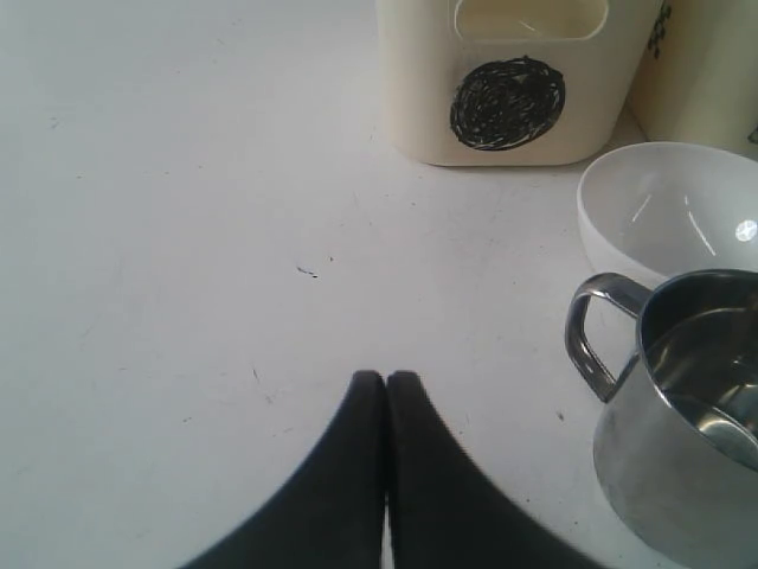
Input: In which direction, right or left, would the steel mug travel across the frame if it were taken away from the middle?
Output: right
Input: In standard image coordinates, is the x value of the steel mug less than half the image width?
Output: no
